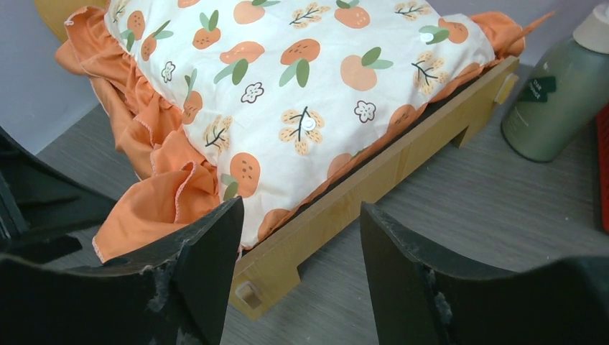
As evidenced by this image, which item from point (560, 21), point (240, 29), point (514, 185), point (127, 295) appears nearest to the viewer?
point (127, 295)

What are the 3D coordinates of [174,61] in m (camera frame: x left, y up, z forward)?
(0.139, 0.118, 0.324)

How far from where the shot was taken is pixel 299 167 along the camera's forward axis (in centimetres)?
24.9

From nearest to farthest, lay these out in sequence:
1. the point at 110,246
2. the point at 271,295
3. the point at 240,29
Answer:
the point at 110,246 → the point at 271,295 → the point at 240,29

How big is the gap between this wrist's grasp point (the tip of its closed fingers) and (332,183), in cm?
12.4

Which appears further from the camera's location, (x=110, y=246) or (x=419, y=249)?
(x=110, y=246)

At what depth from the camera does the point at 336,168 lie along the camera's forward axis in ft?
0.86

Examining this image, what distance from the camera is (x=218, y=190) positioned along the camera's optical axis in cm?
28.1

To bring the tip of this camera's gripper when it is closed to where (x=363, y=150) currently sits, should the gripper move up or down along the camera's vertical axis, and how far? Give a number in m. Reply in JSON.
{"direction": "up", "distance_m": 0.037}

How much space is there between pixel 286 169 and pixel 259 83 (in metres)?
0.08

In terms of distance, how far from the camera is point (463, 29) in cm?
29.8

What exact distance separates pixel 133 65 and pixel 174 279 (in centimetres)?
39.5

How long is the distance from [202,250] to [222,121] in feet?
0.64

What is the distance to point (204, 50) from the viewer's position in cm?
31.6

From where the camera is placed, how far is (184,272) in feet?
0.26

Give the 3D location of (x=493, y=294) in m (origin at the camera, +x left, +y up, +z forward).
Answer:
(-0.029, -0.019, 0.047)

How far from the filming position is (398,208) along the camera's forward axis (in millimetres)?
365

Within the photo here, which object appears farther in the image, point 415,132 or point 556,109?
point 556,109

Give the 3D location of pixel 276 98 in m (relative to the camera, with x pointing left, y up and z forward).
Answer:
(0.025, 0.063, 0.262)

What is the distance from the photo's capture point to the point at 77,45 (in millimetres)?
430

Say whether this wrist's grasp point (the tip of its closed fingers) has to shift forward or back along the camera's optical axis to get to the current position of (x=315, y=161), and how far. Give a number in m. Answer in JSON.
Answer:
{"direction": "forward", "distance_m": 0.103}

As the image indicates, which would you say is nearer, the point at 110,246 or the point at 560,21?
the point at 110,246

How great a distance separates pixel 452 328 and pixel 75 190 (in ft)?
0.92

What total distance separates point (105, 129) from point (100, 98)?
104 millimetres

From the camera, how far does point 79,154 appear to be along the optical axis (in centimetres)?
45.8

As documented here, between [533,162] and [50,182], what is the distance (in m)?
0.50

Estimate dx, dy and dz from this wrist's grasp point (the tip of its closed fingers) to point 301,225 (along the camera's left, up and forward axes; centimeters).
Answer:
(0.1, -2.4, 9.7)
